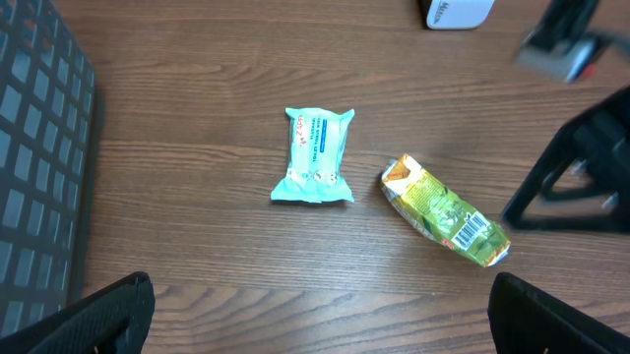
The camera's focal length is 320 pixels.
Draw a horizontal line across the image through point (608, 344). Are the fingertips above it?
Yes.
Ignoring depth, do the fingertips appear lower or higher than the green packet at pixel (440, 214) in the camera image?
Lower.
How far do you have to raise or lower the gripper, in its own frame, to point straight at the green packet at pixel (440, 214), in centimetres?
9.6 centimetres down.
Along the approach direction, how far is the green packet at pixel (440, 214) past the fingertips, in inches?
About 7.5 inches.
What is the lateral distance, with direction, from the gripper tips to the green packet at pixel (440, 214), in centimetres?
12.1 centimetres right.
